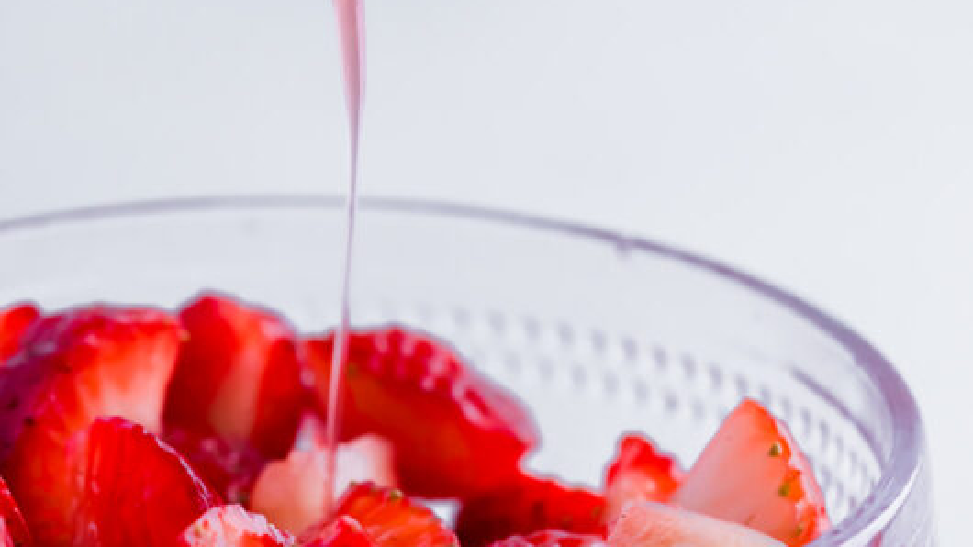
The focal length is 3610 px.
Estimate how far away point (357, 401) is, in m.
0.360
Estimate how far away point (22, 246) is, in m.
0.354
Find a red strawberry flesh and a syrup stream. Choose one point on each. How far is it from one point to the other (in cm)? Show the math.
Red strawberry flesh: at (428, 412), depth ≈ 35.8 cm
Syrup stream: at (355, 105), depth ≈ 33.9 cm
Offset in the image plane ≈ 2.9 cm
Depth offset = 35.8 − 33.9 = 1.9 cm
Distance = √(offset in the image plane² + depth offset²) = √(2.9² + 1.9²) = 3.5 cm
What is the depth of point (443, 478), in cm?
36.0
